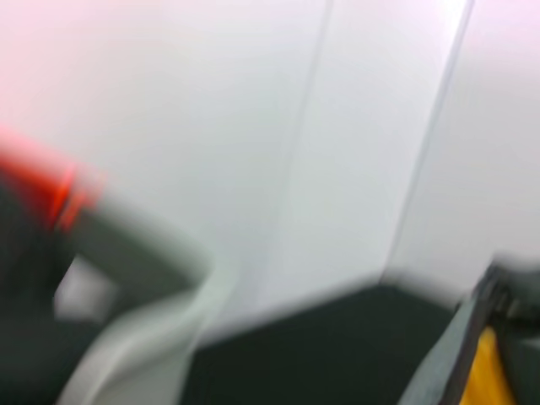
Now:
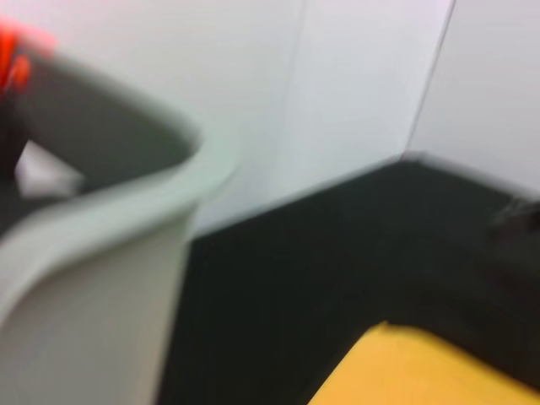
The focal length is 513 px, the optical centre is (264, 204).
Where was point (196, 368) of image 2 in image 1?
out of view
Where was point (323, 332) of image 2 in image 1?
out of view
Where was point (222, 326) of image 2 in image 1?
out of view
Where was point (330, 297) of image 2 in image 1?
out of view
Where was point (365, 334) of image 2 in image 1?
out of view
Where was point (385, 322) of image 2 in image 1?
out of view
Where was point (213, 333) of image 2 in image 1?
out of view
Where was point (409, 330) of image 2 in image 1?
out of view
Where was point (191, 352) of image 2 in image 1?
out of view
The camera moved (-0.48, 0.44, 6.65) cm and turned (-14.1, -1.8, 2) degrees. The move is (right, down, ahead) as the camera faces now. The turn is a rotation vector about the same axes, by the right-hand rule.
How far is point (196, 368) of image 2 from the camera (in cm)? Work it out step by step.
Same point in image 1: out of view, so can't triangulate
Depth ≈ 33.2 cm
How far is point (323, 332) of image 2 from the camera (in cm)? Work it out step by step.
Same point in image 1: out of view, so can't triangulate
Depth ≈ 39.1 cm
